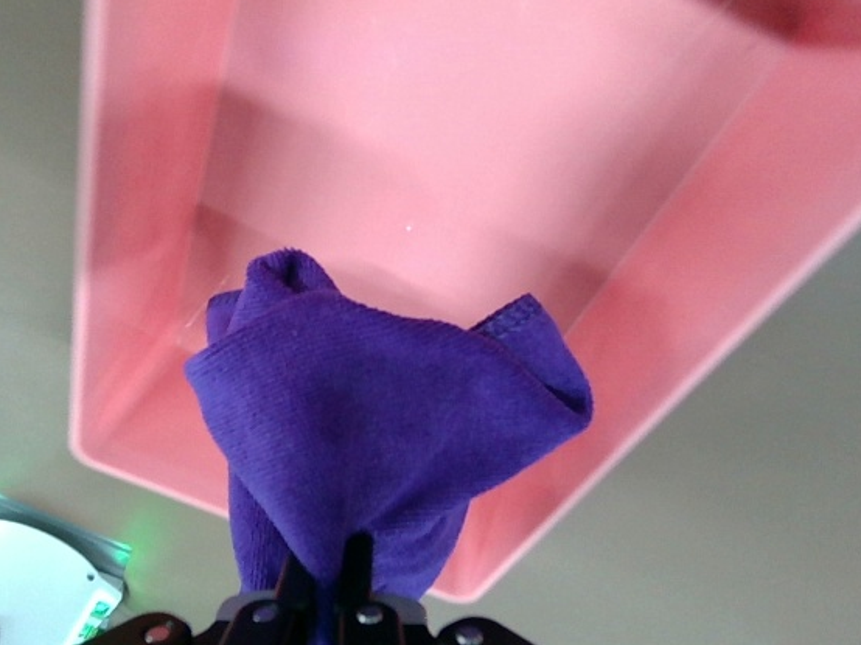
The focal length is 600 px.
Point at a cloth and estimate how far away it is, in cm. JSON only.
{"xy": [356, 417], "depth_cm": 13.7}
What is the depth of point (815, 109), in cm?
21.0
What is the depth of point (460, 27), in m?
0.253
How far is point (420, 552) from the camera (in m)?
0.156
